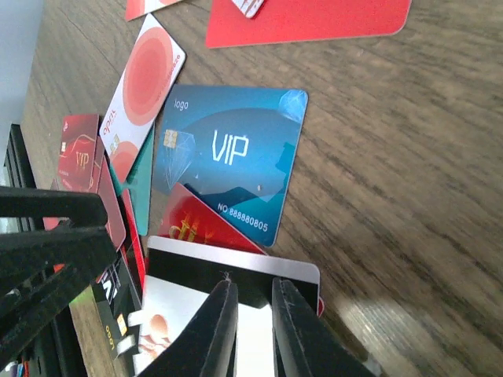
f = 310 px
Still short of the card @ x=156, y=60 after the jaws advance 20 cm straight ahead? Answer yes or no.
No.
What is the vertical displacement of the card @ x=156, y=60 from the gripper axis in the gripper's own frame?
6.4 cm up.
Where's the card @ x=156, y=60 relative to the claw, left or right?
Left.
